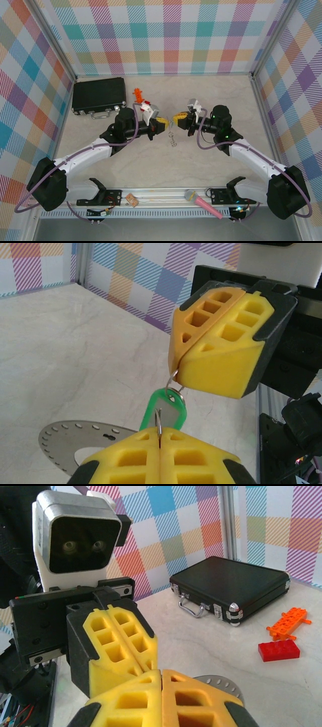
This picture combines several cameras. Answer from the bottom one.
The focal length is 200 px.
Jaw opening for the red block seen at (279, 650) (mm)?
roughly 36 millimeters
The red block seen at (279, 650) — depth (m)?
roughly 0.372 meters
